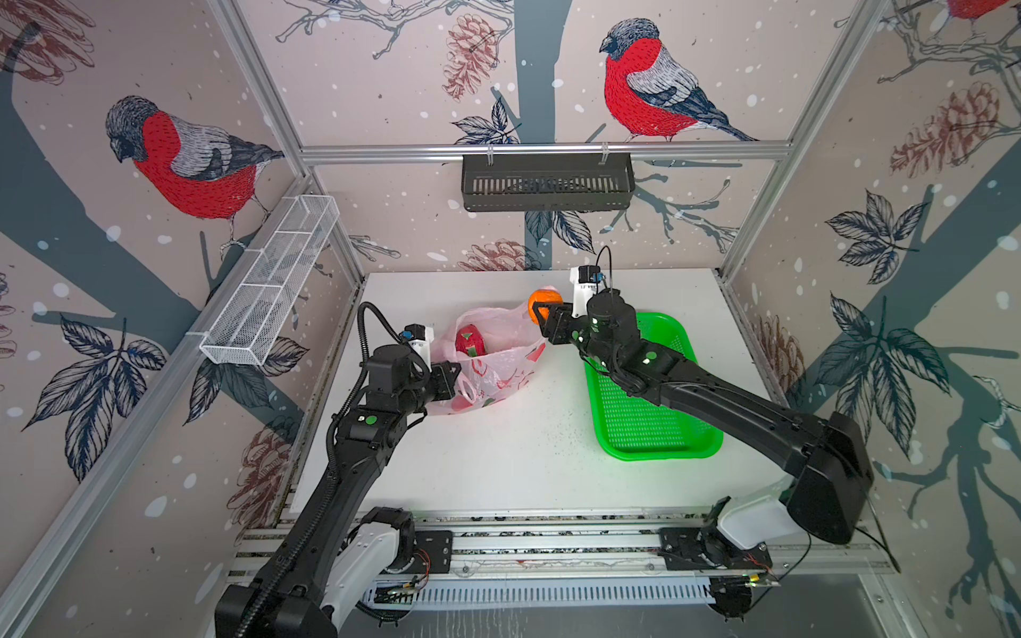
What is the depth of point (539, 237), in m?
1.21
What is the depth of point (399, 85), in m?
0.88
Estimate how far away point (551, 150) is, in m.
0.99
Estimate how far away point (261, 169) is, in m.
0.86
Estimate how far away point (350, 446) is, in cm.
52.7
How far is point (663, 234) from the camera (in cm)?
119.6
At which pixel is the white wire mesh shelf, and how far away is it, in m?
(250, 321), 0.729 m
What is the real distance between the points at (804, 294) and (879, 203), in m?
0.27
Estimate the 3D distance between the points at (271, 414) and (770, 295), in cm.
133.5
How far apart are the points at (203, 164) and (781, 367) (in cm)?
137.6
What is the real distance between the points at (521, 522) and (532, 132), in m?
0.90
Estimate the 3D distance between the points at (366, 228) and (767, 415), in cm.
110.1
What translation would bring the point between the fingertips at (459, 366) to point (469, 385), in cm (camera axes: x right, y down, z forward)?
2.0, 4.1, 0.6
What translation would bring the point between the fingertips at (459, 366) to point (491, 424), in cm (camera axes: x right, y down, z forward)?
5.8, 15.4, 11.4
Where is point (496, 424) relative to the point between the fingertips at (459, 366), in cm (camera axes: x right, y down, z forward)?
6.9, 15.6, 11.8
